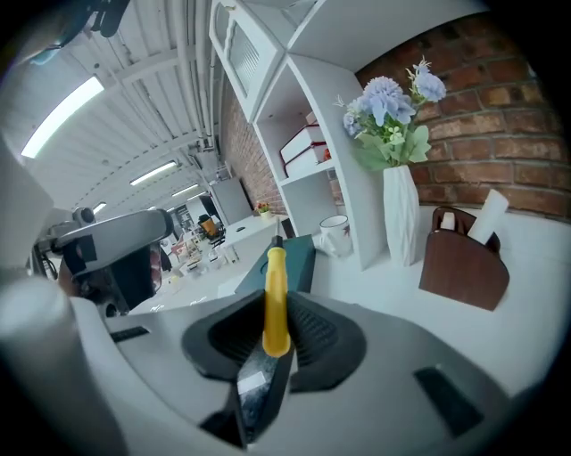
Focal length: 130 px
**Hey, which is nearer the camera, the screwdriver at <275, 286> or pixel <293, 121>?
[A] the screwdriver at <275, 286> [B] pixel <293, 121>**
[A] the screwdriver at <275, 286>

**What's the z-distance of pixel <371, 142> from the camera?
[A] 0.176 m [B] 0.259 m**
[A] 0.176 m

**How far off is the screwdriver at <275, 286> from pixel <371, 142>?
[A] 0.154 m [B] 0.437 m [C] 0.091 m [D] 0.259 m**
[D] 0.259 m

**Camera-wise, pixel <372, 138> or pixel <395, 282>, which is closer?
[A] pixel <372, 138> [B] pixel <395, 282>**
[A] pixel <372, 138>

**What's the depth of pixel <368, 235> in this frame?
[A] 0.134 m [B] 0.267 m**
[B] 0.267 m

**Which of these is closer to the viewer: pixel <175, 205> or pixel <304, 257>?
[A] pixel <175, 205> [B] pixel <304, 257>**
[B] pixel <304, 257>

